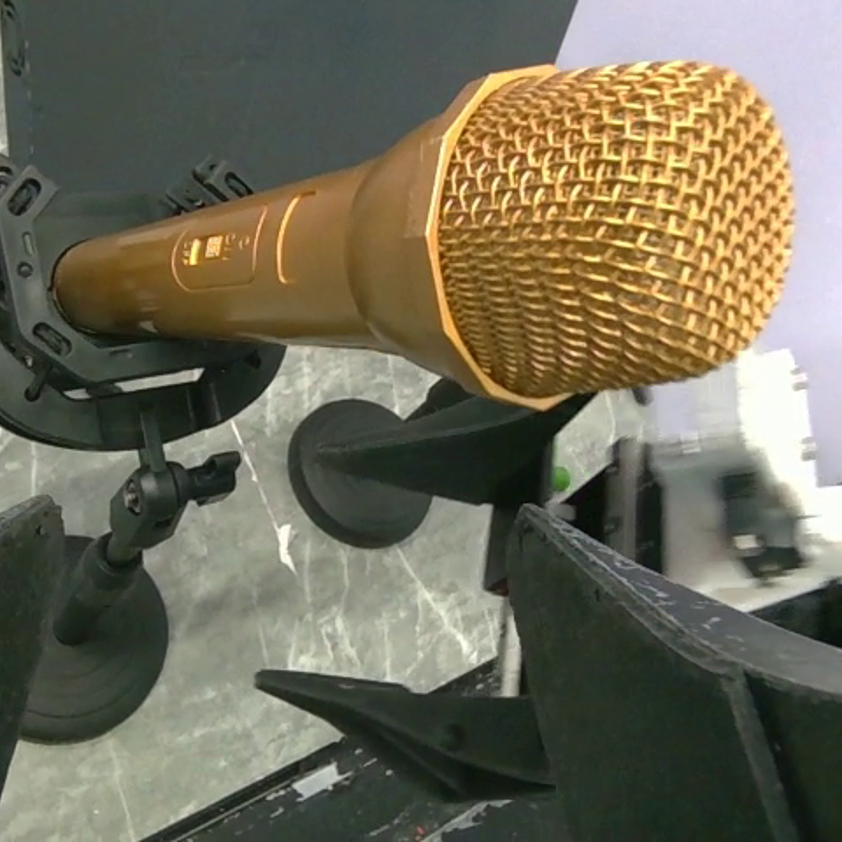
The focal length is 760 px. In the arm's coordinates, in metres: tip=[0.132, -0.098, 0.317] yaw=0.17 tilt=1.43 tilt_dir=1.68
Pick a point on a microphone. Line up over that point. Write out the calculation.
Microphone: at (548, 253)
Spot straight below the gripper: (284, 514)
Error right in the image ≈ 0.004 m
Error up in the image ≈ 0.005 m
Image right, in the arm's axes = (cos(yaw), sin(yaw)) = (cos(0.17), sin(0.17)) = (0.986, 0.169)
Image up, in the arm's axes = (-sin(yaw), cos(yaw)) = (-0.169, 0.986)
Move = error right × image right + error up × image up = 0.004 × (0.986, 0.169) + 0.005 × (-0.169, 0.986) = (0.003, 0.006) m
Target = tip + move = (0.132, -0.098) + (0.003, 0.006) = (0.135, -0.092) m
Length of the move = √(0.003² + 0.006²) = 0.007 m
Already lined up (within 0.02 m)? 0.007 < 0.02, so yes
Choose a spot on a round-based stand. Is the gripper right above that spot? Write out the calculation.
Round-based stand: at (365, 513)
Spot straight below the gripper: (284, 514)
Error right in the image ≈ 0.177 m
Error up in the image ≈ 0.150 m
Image right, in the arm's axes = (cos(yaw), sin(yaw)) = (cos(0.17), sin(0.17)) = (0.986, 0.169)
Image up, in the arm's axes = (-sin(yaw), cos(yaw)) = (-0.169, 0.986)
Move = error right × image right + error up × image up = 0.177 × (0.986, 0.169) + 0.150 × (-0.169, 0.986) = (0.149, 0.178) m
Target = tip + move = (0.132, -0.098) + (0.149, 0.178) = (0.281, 0.080) m
Length of the move = √(0.149² + 0.178²) = 0.232 m
Lined up (within 0.02 m)? 0.232 ≥ 0.02, so no
